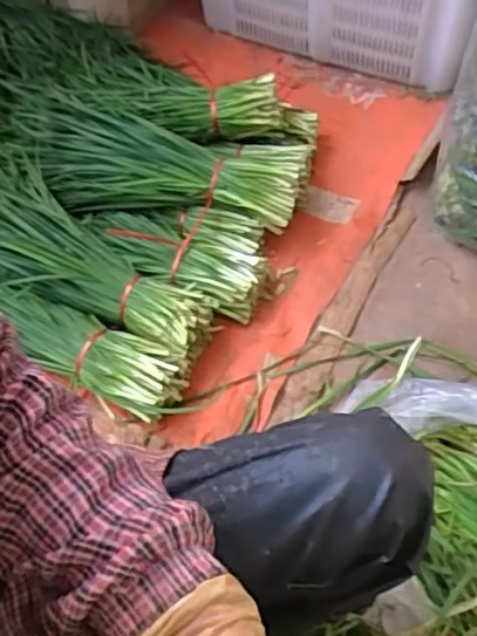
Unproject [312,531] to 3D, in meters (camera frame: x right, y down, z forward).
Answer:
(0.054, 0.156, 0.480)

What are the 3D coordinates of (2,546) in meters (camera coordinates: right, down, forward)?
(-0.138, 0.134, 0.392)

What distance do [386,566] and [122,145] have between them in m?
0.83

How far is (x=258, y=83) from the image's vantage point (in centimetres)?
113.1

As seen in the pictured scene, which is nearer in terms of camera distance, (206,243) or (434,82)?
(206,243)

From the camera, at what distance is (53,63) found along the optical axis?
125.9cm

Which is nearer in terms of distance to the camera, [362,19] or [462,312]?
[462,312]

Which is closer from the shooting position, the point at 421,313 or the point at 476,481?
the point at 476,481

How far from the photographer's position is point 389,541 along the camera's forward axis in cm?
48.0

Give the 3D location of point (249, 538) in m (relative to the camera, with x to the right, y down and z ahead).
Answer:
(0.008, 0.162, 0.486)

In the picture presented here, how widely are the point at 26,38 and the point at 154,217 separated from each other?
0.48 metres

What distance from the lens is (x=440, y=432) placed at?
2.971 feet

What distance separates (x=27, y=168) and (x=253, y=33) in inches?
23.17

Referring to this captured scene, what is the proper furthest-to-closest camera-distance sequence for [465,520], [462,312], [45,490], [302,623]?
[462,312] → [465,520] → [302,623] → [45,490]

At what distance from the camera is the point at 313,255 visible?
1.14 meters

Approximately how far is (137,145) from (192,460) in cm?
70.0

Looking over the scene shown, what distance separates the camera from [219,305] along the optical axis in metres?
1.04

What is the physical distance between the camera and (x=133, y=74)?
1.28m

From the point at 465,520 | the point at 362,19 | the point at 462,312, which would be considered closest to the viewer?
the point at 465,520

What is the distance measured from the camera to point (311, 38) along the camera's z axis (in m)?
1.38

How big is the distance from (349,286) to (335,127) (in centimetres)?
38.7

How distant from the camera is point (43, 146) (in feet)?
3.72

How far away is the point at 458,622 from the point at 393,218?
693mm
